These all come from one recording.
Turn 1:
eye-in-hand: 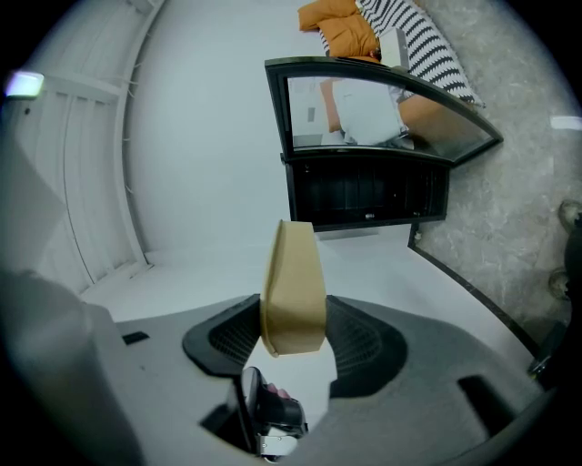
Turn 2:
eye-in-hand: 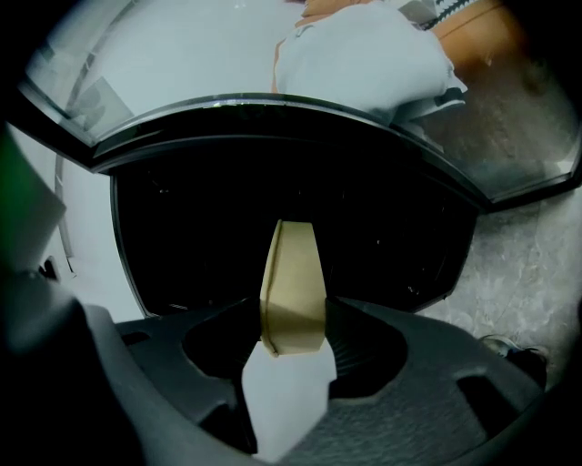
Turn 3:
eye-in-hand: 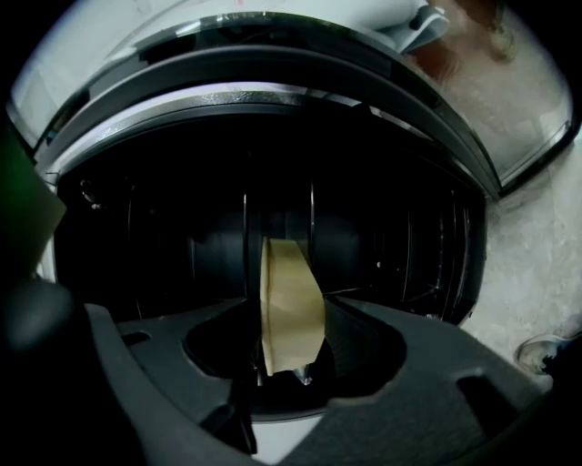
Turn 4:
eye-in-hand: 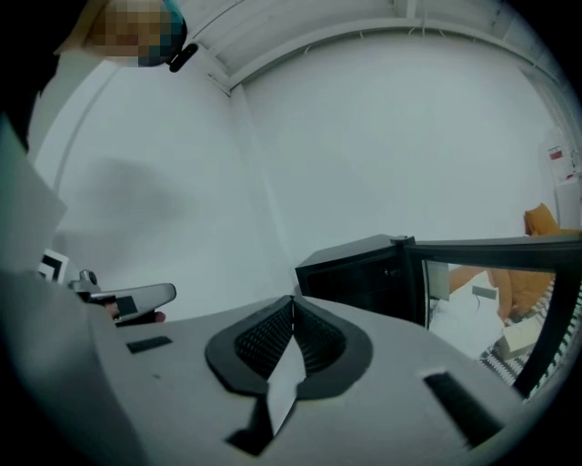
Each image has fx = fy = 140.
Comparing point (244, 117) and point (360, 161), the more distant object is point (244, 117).
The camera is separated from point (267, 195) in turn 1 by 100 centimeters.
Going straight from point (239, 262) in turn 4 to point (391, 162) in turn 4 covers 102 centimeters.
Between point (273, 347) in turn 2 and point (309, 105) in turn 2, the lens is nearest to point (273, 347) in turn 2.
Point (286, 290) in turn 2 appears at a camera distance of 10 centimeters.
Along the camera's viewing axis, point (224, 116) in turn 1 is 81 centimeters out.
